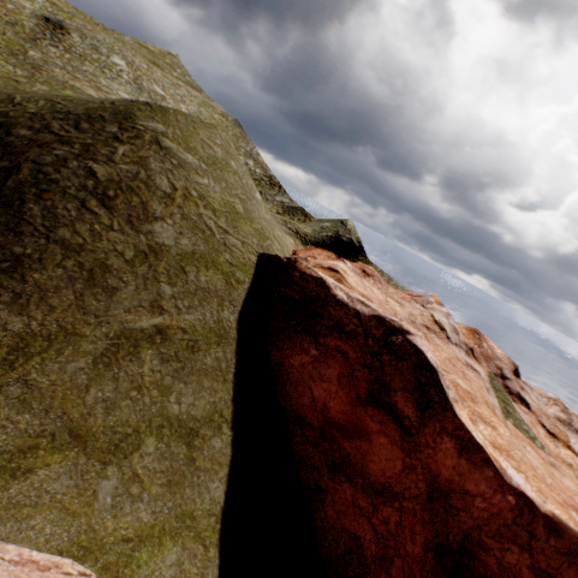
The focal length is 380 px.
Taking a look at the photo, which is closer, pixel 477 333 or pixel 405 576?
pixel 405 576

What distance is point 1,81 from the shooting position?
28.8m

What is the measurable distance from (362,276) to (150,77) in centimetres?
3976

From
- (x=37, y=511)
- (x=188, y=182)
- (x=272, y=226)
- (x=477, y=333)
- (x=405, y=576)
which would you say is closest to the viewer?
(x=37, y=511)

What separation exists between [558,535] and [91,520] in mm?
17669

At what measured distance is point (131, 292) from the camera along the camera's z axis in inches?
629

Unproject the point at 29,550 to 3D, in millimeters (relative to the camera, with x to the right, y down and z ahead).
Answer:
(-6890, 7024, 10052)

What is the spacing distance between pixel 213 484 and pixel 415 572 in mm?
8357

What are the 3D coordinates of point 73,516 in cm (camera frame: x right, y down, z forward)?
(-630, 674, 1113)

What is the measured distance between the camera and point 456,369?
23566mm

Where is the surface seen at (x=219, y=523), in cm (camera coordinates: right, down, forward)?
(-253, 865, 1355)

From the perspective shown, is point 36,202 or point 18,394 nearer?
point 18,394

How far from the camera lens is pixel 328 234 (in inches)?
1616

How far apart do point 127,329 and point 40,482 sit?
5.79 metres

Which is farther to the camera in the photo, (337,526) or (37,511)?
(337,526)

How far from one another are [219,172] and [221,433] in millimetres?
14487

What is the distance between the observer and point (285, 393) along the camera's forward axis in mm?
18170

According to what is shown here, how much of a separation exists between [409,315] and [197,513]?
1745cm

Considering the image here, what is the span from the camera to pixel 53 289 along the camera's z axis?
14516 millimetres

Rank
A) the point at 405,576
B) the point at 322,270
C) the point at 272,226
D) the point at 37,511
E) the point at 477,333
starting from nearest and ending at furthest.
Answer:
the point at 37,511 < the point at 405,576 < the point at 322,270 < the point at 272,226 < the point at 477,333

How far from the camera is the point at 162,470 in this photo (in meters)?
13.4

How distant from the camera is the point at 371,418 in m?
16.5

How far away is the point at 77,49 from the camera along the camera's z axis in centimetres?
4341
